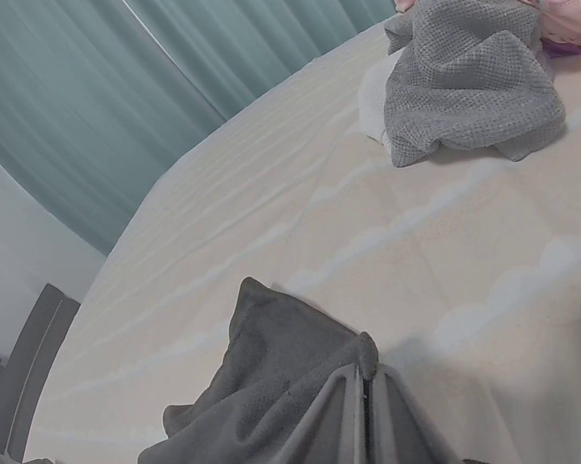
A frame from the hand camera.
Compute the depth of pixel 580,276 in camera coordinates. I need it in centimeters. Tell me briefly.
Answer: The depth of pixel 580,276 is 7.6 cm.
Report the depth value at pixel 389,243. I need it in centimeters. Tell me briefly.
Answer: Pixel 389,243 sits 16.1 cm from the camera.
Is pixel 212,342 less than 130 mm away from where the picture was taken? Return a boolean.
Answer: false
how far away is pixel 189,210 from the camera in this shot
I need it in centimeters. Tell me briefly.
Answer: Along the camera's viewing axis, pixel 189,210 is 51.5 cm out.
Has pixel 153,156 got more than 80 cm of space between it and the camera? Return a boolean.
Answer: true
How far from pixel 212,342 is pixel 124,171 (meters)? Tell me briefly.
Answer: The straight-line distance between pixel 124,171 and pixel 212,342 is 1.827 m.
